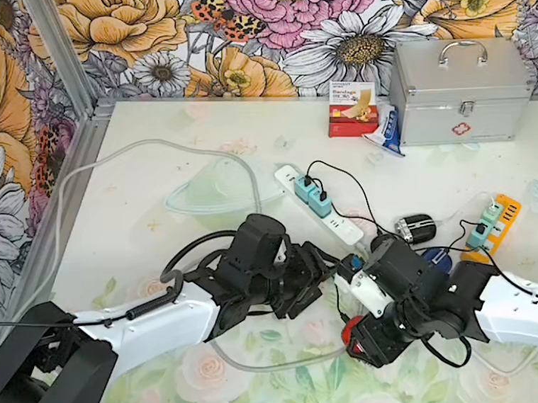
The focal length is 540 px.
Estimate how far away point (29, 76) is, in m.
1.044
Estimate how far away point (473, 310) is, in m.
0.577
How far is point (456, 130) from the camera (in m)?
1.129
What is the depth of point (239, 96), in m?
1.277
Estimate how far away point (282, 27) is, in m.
1.127
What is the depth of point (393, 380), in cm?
84.9
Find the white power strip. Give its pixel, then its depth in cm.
(288, 176), 108.1 cm
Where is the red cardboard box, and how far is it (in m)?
(354, 112), 1.166 m
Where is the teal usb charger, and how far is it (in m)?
(311, 195), 0.988 m
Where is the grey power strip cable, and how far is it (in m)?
(145, 144), 1.164 m
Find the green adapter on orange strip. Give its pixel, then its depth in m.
(478, 235), 0.932 m
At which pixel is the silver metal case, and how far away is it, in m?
(443, 92), 1.081 m
